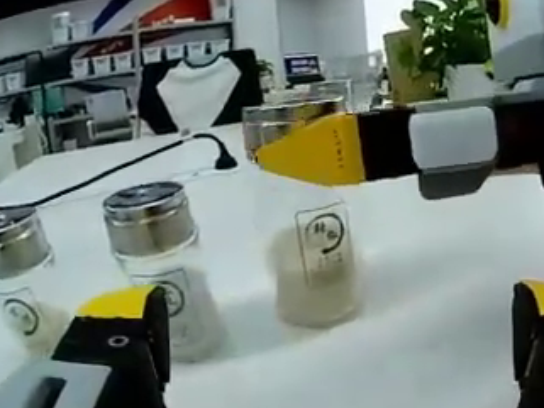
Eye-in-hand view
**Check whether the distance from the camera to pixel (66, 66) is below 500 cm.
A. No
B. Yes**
B

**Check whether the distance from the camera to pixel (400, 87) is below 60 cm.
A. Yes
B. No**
B

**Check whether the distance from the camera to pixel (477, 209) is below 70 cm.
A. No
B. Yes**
B

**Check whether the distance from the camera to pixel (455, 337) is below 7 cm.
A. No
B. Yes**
A

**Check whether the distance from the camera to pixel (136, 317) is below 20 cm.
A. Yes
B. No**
A

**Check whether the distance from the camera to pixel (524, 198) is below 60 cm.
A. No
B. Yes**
B

